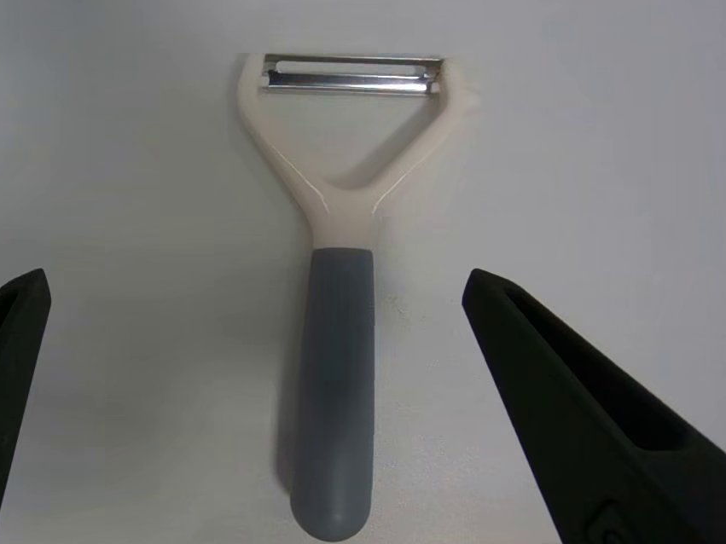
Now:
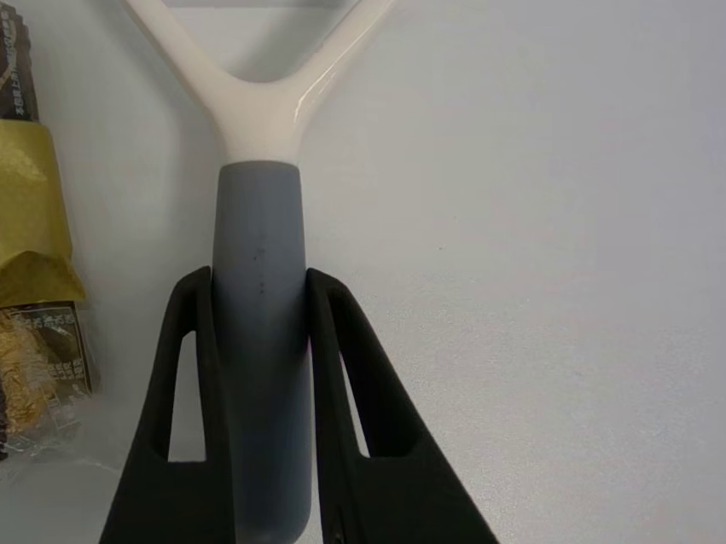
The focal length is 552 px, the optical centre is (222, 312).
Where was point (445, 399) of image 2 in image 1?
hidden
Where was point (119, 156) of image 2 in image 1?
out of view
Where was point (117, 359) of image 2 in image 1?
out of view
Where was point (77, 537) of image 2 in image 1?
out of view
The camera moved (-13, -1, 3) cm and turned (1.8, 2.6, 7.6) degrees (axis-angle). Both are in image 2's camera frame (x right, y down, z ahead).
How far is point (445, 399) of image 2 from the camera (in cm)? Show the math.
Match in image 1: hidden, so can't triangulate
Depth ≈ 14.6 cm
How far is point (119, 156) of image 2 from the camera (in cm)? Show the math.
Match in image 1: out of view, so can't triangulate
Depth ≈ 14.5 cm
